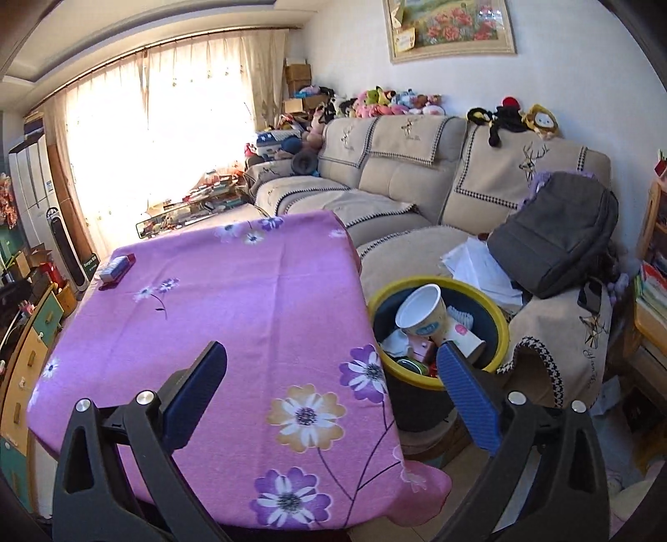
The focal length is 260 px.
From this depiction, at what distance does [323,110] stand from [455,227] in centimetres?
180.3

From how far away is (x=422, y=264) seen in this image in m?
0.828

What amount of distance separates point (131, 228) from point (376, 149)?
269.7 centimetres

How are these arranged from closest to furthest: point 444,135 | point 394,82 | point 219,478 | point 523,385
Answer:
1. point 219,478
2. point 523,385
3. point 444,135
4. point 394,82

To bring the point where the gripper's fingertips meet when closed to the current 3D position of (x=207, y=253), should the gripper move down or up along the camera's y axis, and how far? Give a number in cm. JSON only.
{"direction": "up", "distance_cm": 7.7}

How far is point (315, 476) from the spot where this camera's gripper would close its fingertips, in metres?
0.136

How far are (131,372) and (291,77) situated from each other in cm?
312.4

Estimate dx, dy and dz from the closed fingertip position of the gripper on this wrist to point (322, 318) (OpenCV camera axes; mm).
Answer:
(-12, 22, 194)

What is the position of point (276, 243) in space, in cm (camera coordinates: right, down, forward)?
(-11.0, -6.0, 50.8)

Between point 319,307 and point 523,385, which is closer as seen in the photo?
point 319,307

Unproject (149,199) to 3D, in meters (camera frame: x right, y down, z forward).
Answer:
(-2.037, -0.821, 2.256)

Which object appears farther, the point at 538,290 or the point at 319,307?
the point at 538,290

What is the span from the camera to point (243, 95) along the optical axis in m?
2.265

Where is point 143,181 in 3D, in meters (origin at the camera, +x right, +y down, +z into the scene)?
(-2.059, -1.005, 2.121)

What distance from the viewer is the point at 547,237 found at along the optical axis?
19.90 inches

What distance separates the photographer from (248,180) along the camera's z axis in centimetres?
237.5

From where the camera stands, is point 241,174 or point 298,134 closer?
point 298,134

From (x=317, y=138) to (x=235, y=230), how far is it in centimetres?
197.4

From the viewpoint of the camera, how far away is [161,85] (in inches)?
66.81

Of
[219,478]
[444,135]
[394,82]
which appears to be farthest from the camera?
[394,82]

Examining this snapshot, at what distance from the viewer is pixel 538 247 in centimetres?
51.3

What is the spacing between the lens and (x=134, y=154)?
192.1 cm

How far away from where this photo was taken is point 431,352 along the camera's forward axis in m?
0.386

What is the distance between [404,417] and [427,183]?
1.182 meters

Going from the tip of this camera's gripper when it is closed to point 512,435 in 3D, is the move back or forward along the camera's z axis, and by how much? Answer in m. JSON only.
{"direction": "back", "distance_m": 0.083}

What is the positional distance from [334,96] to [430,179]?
161.0cm

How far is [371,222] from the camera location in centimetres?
113.0
